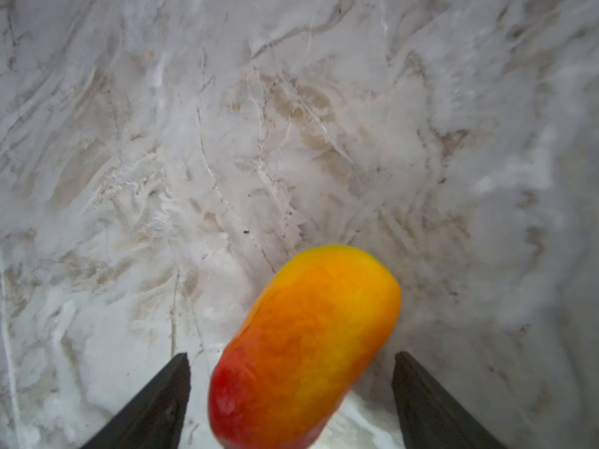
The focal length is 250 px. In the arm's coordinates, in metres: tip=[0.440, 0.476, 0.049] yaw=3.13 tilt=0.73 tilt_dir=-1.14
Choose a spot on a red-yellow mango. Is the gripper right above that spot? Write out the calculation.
Red-yellow mango: pixel (307, 345)
Spot straight below the gripper: (289, 365)
Offset right in the picture ≈ 0.013 m
Offset up in the picture ≈ 0.012 m
Picture right, in the arm's axes = (cos(yaw), sin(yaw)) = (cos(3.13), sin(3.13)) = (-1.000, 0.012)
Picture up, in the arm's axes = (-sin(yaw), cos(yaw)) = (-0.012, -1.000)
Move = offset right * picture right + offset up * picture up = 0.013 * (-1.000, 0.012) + 0.012 * (-0.012, -1.000) = (-0.013, -0.012) m
Target = tip + move = (0.440, 0.476) + (-0.013, -0.012) = (0.427, 0.464) m
Length of the move = sqrt((-0.013)^2 + (-0.012)^2) = 0.018 m
Lined up (within 0.02 m)? 0.018 < 0.02, so yes
